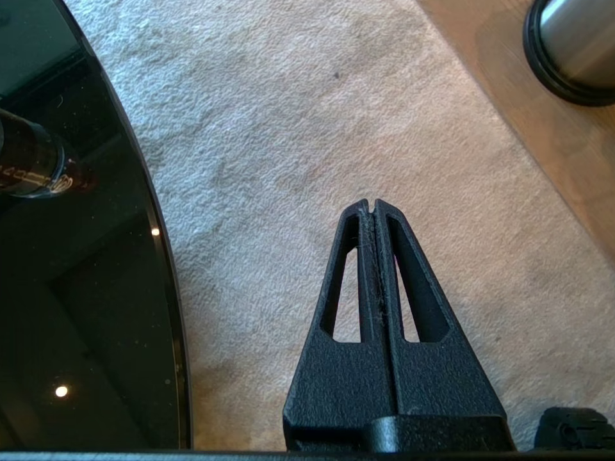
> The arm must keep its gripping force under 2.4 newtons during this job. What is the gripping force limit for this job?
The gripping force must stay under 2.4 newtons.
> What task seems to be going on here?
No clear task can be seen, as nothing is being held or moved.
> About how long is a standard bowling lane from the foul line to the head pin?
about 18 metres (60 feet)
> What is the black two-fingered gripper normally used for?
grasping and picking things up
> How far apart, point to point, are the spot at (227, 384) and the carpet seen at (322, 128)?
approximately 17.2 inches
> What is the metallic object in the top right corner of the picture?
It is a silver, cylinder-shaped object with a black ring at its end.
